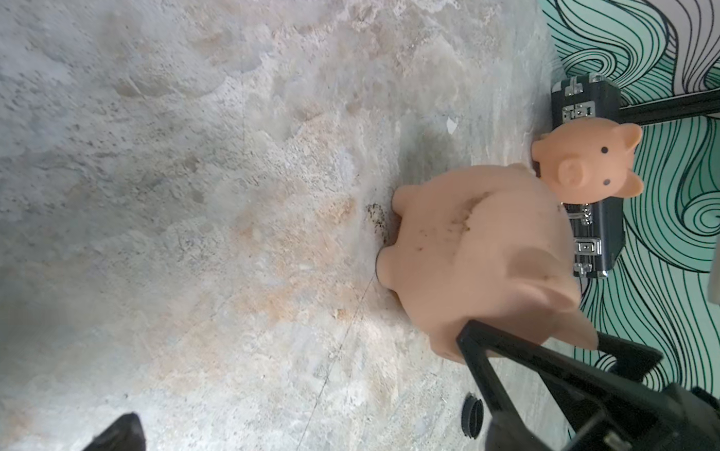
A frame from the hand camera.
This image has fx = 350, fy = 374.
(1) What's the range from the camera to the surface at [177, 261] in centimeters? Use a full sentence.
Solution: The camera's distance to the surface at [177, 261] comes out to 13.8 centimetres.
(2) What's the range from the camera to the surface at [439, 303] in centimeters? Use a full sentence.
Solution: The camera's distance to the surface at [439, 303] comes out to 21.1 centimetres.
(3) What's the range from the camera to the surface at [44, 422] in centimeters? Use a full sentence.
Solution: The camera's distance to the surface at [44, 422] comes out to 10.3 centimetres.
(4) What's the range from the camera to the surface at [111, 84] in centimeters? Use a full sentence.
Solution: The camera's distance to the surface at [111, 84] comes out to 12.1 centimetres.
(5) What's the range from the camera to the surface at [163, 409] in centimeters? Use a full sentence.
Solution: The camera's distance to the surface at [163, 409] comes out to 13.3 centimetres.
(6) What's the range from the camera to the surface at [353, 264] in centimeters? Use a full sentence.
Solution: The camera's distance to the surface at [353, 264] comes out to 22.4 centimetres.
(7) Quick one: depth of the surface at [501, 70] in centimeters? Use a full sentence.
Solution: The surface at [501, 70] lies at roughly 43.3 centimetres from the camera.
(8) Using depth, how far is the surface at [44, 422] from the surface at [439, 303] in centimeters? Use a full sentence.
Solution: The surface at [44, 422] and the surface at [439, 303] sit about 18.7 centimetres from each other.
